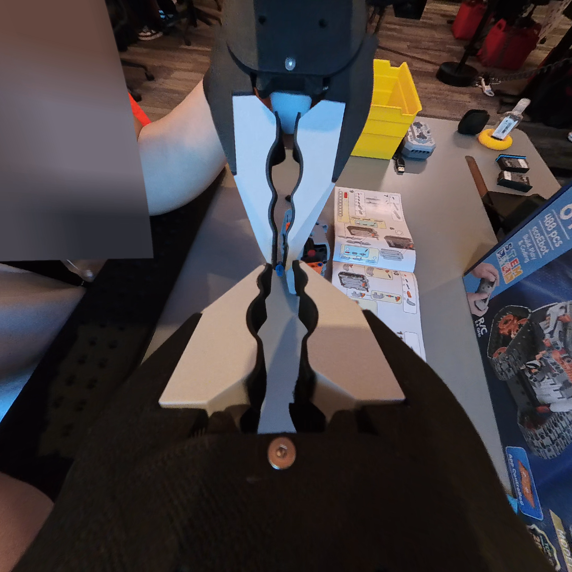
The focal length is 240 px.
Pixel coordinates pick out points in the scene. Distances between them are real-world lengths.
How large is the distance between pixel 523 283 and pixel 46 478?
503 millimetres

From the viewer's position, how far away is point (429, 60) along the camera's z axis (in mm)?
2687

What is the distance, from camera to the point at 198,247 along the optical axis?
37.4 cm

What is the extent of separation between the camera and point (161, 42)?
101.54 inches

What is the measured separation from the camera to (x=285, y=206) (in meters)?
0.430

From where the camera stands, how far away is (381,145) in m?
0.485

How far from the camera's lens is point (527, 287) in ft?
0.834

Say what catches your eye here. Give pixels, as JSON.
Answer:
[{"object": "blue pin", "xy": [278, 268]}]

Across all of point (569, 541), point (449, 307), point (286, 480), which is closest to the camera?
point (286, 480)

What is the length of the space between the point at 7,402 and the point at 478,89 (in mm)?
3719

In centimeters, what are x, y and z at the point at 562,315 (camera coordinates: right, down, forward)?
(24.8, 2.7, 21.5)

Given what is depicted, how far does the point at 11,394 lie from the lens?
0.933 feet

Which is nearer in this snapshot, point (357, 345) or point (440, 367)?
point (357, 345)

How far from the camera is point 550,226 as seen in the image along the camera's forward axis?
0.240 metres

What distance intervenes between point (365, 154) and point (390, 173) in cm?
6.8

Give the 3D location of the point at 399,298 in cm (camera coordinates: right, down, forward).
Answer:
(15.9, 1.8, 33.6)

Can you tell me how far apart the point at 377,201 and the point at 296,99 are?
0.337 metres

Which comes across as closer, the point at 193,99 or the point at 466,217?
the point at 193,99
